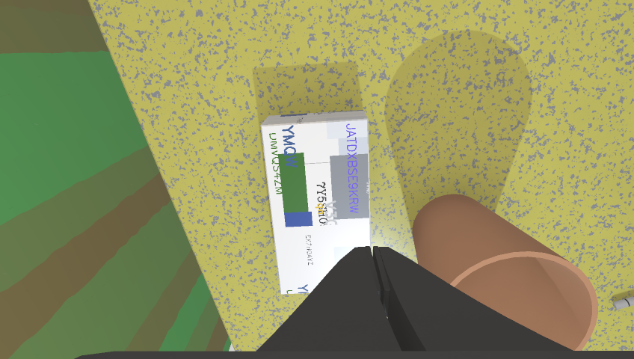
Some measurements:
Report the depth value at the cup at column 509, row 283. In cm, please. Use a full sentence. Seen from the camera, the cup at column 509, row 283 lies at a depth of 26.2 centimetres.
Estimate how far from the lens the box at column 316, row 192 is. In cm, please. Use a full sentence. The estimated depth of the box at column 316, row 192 from the camera is 25.6 centimetres.
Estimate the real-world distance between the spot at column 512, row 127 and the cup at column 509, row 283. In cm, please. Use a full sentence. In the real scene, the spot at column 512, row 127 and the cup at column 509, row 283 are separated by 11.1 centimetres, point to point.
